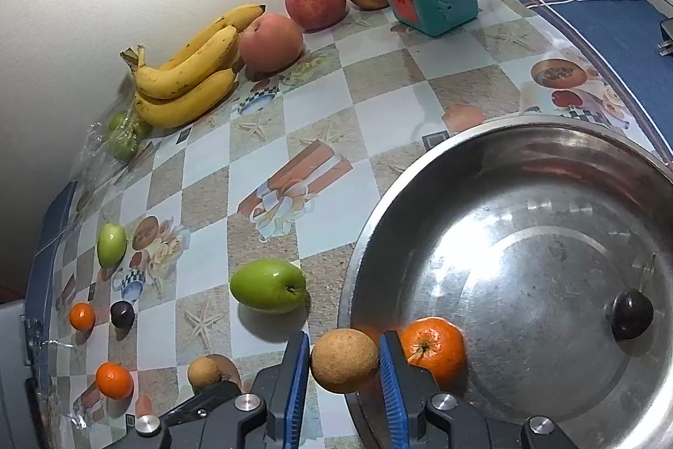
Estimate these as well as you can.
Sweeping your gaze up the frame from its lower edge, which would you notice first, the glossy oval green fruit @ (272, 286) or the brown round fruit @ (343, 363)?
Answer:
the brown round fruit
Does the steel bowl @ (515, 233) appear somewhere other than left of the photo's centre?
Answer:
yes
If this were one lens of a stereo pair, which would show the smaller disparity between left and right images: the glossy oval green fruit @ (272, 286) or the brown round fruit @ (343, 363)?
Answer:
the glossy oval green fruit
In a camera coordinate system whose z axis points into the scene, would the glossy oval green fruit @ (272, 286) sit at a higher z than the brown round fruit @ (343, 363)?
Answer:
yes
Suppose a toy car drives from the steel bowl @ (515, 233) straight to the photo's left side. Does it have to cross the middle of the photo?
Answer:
yes
